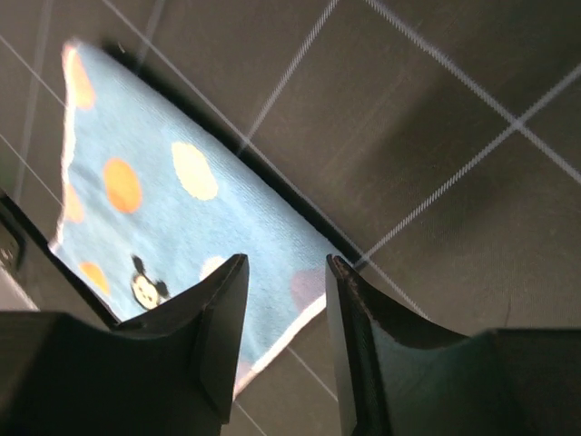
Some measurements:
The lateral move that lines the hand up with the blue towel at (160, 204) is 0.104 meters left.
For the fingertips to be even with the blue towel at (160, 204), the arm must advance 0.109 meters.
